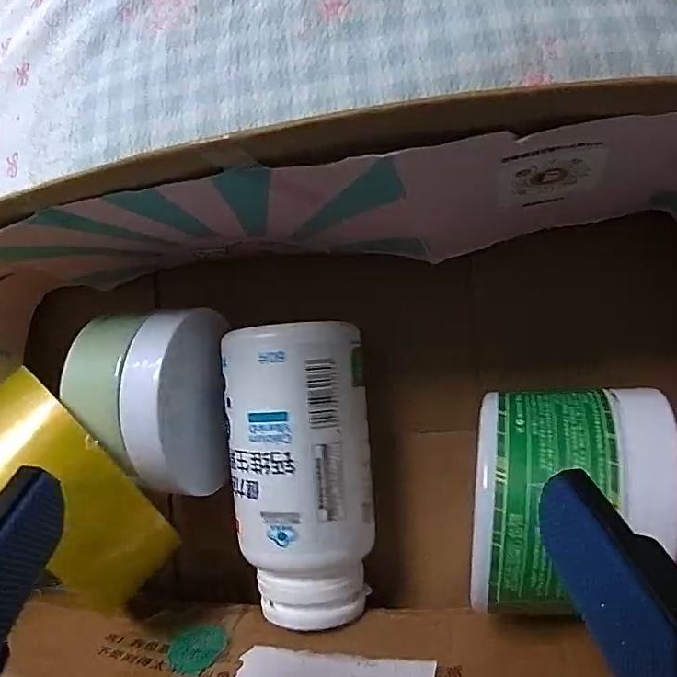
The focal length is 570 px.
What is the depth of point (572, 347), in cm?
18.2
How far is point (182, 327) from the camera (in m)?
0.19
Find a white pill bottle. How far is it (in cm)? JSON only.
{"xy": [294, 382], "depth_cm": 17.5}
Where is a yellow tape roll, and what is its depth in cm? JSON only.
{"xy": [120, 539], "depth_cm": 17.2}
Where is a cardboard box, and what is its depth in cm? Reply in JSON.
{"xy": [580, 306], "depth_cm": 18.2}
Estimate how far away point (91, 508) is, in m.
0.17
